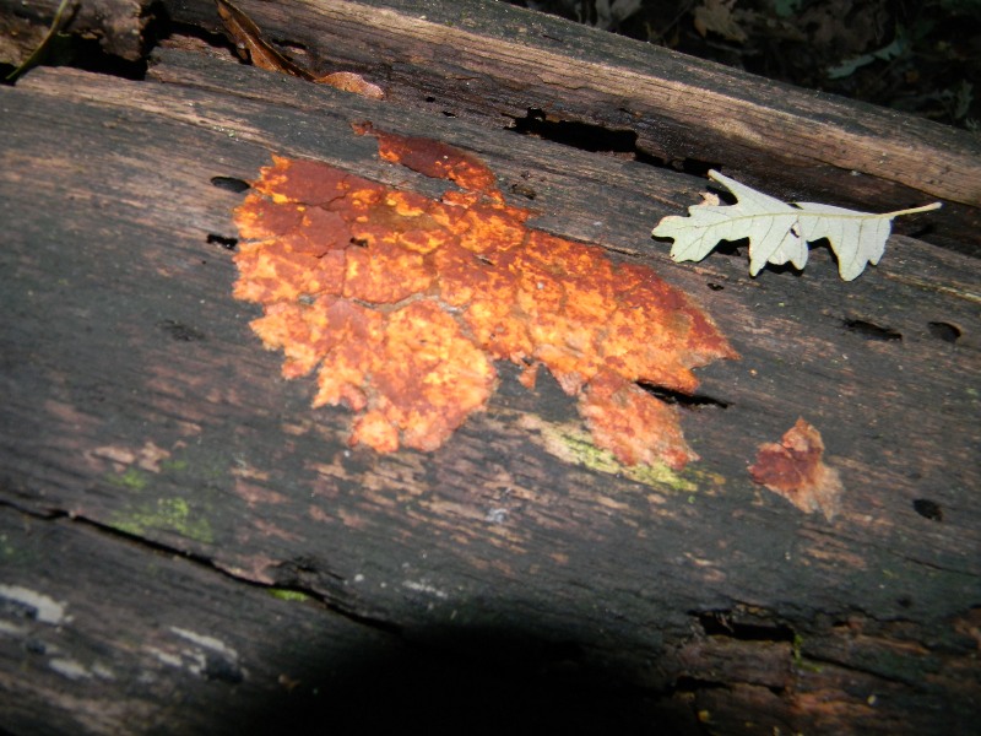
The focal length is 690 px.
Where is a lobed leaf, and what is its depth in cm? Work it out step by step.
Pixel: (779, 230)
Edge pixels: (659, 225), (936, 207)
Size in the image = sqrt((936 - 659)^2 + (225 - 207)^2) = 278 px
Actual size: about 9.4 cm
Distance from the camera = focal length * actual size / size in the image = 690 * 9.4 / 278 = 23.3 cm
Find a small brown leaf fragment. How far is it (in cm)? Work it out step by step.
Pixel: (800, 471)
Edge pixels: (774, 443), (836, 513)
Size in the image = sqrt((836 - 774)^2 + (513 - 443)^2) = 94 px
Actual size: about 2.7 cm
Distance from the camera = focal length * actual size / size in the image = 690 * 2.7 / 94 = 19.8 cm
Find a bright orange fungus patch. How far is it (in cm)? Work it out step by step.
Pixel: (459, 304)
Edge pixels: (242, 234), (694, 382)
Size in the image = sqrt((694 - 242)^2 + (382 - 234)^2) = 476 px
Actual size: about 14.1 cm
Distance from the camera = focal length * actual size / size in the image = 690 * 14.1 / 476 = 20.4 cm
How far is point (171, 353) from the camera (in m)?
0.19
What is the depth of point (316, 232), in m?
0.21
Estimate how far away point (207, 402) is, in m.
0.18
